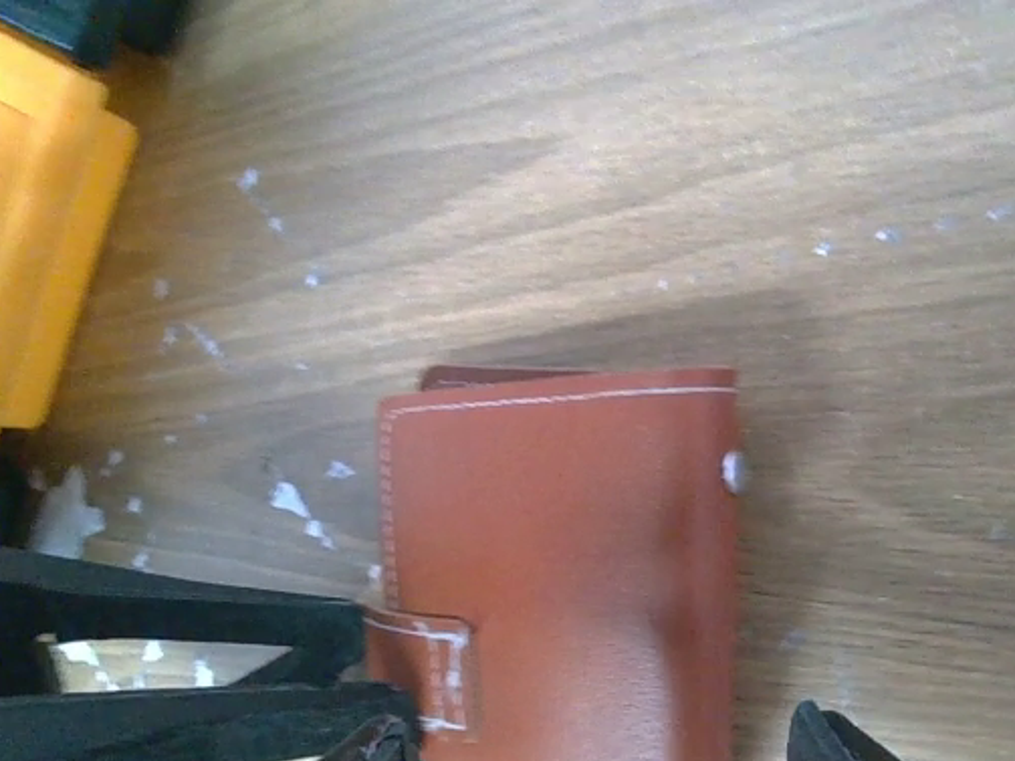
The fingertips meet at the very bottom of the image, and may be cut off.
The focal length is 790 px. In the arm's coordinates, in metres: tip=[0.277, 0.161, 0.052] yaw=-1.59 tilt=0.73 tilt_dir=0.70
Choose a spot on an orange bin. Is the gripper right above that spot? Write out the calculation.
Orange bin: pixel (41, 150)
Where the gripper would land: (692, 718)
Error right in the image ~ -0.167 m
Error up in the image ~ 0.125 m
Image right, in the arm's axes = (cos(yaw), sin(yaw)) = (cos(-1.59), sin(-1.59)) = (-0.019, -1.000)
Image up, in the arm's axes = (-sin(yaw), cos(yaw)) = (1.000, -0.019)
Move = error right * image right + error up * image up = -0.167 * (-0.019, -1.000) + 0.125 * (1.000, -0.019) = (0.128, 0.165) m
Target = tip + move = (0.277, 0.161) + (0.128, 0.165) = (0.405, 0.326) m
Length of the move = sqrt(0.128**2 + 0.165**2) = 0.209 m
Lined up (within 0.02 m)? 0.209 >= 0.02, so no
